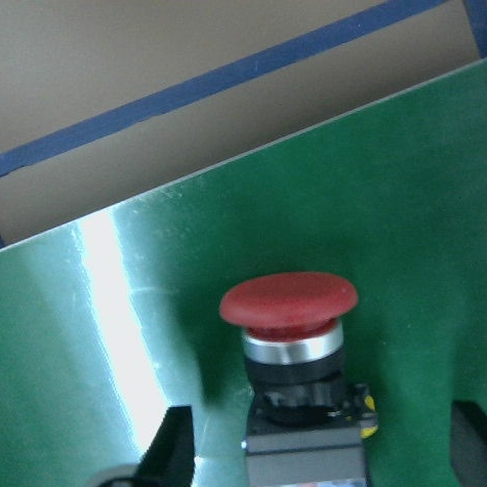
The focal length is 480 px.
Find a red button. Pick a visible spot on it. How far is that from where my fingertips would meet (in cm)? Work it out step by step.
Where the fingertips would meet: at (319, 417), depth ~ 16.0 cm
Red button: at (294, 305), depth ~ 13.8 cm
Ahead = object depth - fingertip depth = 13.8 - 16.0 = -2.2 cm
Right of the fingertips ~ -0.9 cm
Down from the fingertips ~ -4.1 cm
Total distance = sqrt(ahead**2 + right**2 + down**2) = sqrt((-2.2)**2 + (-0.9)**2 + (-4.1)**2) = 4.7 cm
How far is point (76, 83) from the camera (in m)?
0.218
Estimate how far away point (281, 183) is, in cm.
15.1
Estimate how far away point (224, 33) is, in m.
0.214
